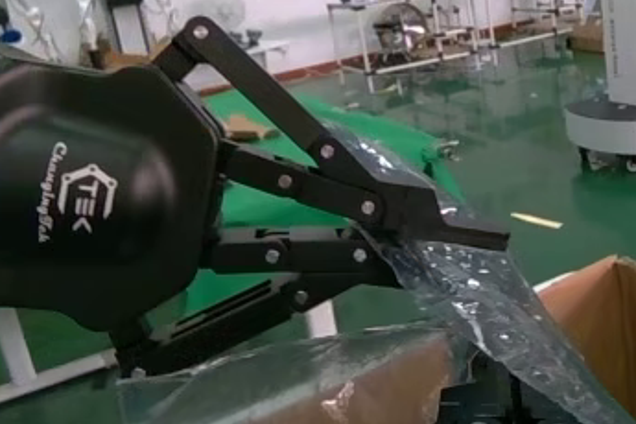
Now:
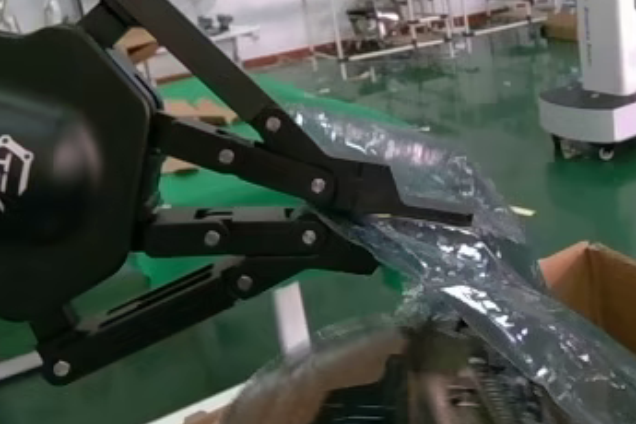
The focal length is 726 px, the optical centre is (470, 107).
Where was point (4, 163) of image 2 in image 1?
[92, 189]
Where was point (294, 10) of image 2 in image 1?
[321, 24]
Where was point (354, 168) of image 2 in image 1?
[401, 191]
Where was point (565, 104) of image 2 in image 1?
[591, 116]
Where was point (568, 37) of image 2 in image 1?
[594, 49]
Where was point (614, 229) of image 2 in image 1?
out of view
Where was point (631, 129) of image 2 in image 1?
out of view
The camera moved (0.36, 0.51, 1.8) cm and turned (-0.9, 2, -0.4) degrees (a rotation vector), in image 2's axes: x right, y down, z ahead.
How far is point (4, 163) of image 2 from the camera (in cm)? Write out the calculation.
Match in image 1: (92, 189)
Lens distortion: small
Without the rotation = (92, 189) rotated by (0.9, -2, 0.4) degrees = (59, 176)
Disparity in x = 59 - 4 = 55 px
Pixels from centre = 59 - 470 = -411 px
Depth = (focal length * move right - pixels from centre * move ahead) / disparity = (726 * 0.36 - (-411) * 1.8) / 55 = (261.36 - (-739.8)) / 55 = 1001.16 / 55 = 18.2 cm
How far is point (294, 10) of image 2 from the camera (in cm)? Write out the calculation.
Match in image 1: (321, 24)
Lens distortion: small
Without the rotation = (321, 24) rotated by (0.9, -2, 0.4) degrees = (295, 11)
Disparity in x = 295 - 294 = 1 px, too small to triangulate
Depth by eye: about 606.9 cm
